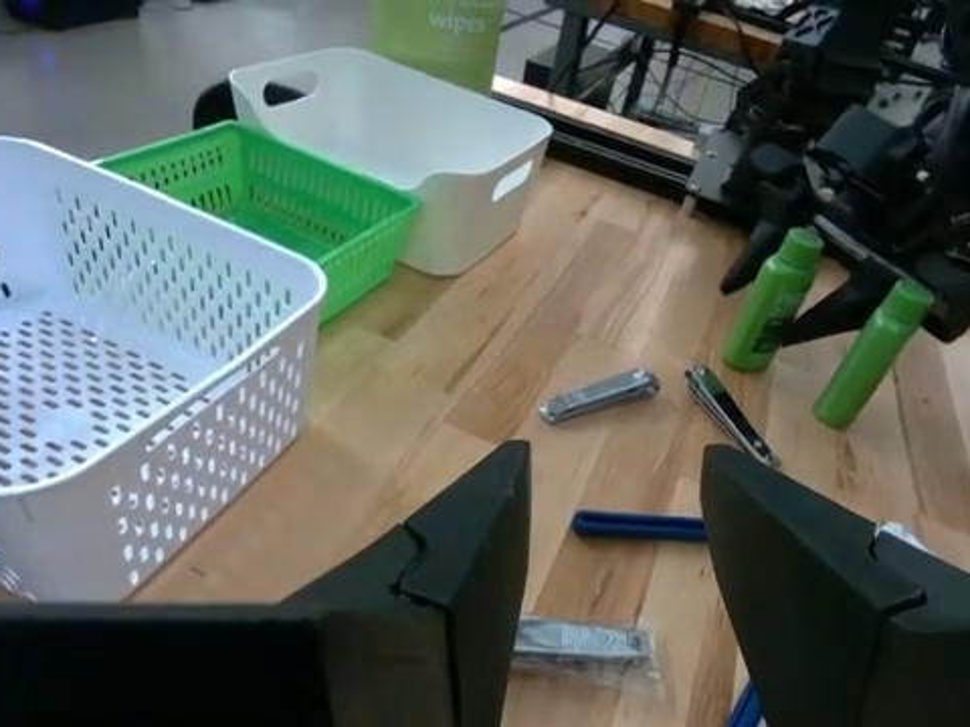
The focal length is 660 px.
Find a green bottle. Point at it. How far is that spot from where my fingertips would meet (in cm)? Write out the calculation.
Where the fingertips would meet: pixel (621, 483), depth ≈ 11.0 cm
Green bottle: pixel (787, 275), depth ≈ 39.9 cm
Ahead = object depth - fingertip depth = 39.9 - 11.0 = 28.9 cm
Right of the fingertips ≈ 12.8 cm
Down from the fingertips ≈ -7.6 cm
Distance = √(ahead² + right² + down²) = √(28.9² + 12.8² + (-7.6)²) = 32.5 cm
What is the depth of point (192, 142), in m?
0.404
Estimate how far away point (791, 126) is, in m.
0.558
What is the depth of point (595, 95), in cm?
205.3
